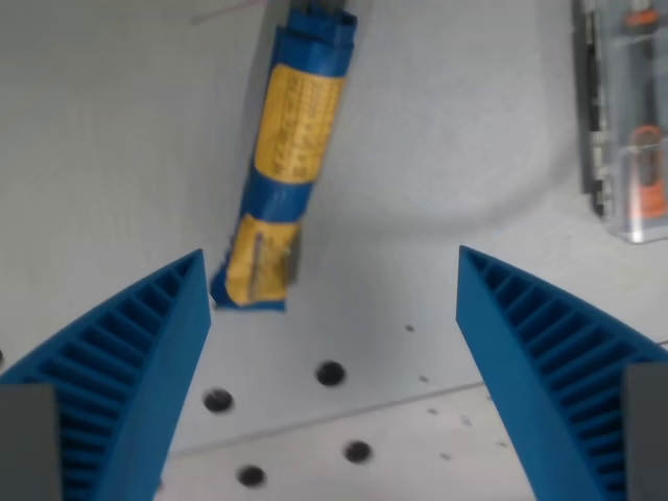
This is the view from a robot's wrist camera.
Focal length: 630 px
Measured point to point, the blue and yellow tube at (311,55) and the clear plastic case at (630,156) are 162 millimetres apart.
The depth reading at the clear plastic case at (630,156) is 306 millimetres.
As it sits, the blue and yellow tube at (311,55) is 38 millimetres tall.
